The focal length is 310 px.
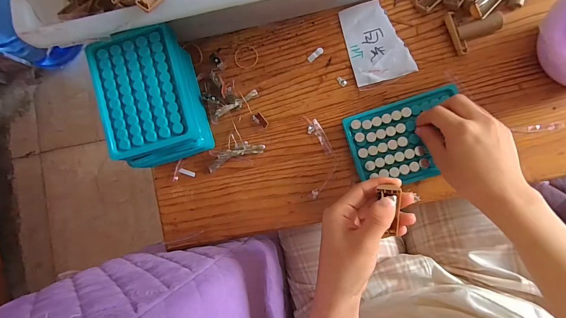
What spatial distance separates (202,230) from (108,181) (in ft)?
2.32

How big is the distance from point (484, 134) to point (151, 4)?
0.32m

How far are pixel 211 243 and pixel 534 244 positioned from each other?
340mm

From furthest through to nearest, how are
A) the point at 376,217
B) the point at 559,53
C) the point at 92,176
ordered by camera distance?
the point at 92,176 → the point at 559,53 → the point at 376,217

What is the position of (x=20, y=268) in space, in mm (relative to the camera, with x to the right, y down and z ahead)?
(-825, 344, 967)

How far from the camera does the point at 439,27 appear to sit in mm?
366

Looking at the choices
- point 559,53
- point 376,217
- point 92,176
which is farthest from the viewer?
point 92,176

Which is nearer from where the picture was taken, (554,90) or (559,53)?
(559,53)

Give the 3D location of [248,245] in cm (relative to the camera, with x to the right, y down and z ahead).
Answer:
(-4.4, 11.1, 39.5)

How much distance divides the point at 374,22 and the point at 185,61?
0.767ft

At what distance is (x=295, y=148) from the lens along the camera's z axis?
15.20 inches

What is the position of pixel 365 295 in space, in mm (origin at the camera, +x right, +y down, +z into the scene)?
(101, 168, 377)

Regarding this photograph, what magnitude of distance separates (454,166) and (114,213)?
0.98 metres

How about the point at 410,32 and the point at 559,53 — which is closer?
the point at 559,53

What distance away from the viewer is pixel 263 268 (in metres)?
0.37

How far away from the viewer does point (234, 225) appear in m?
0.40

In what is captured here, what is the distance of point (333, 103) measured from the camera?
0.38 meters

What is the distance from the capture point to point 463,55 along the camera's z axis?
358 millimetres

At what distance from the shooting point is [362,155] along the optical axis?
359 millimetres

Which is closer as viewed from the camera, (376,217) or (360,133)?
(376,217)

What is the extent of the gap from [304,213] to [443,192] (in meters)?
0.17

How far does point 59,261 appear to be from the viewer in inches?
37.62

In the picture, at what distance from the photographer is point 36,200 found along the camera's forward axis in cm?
99.6
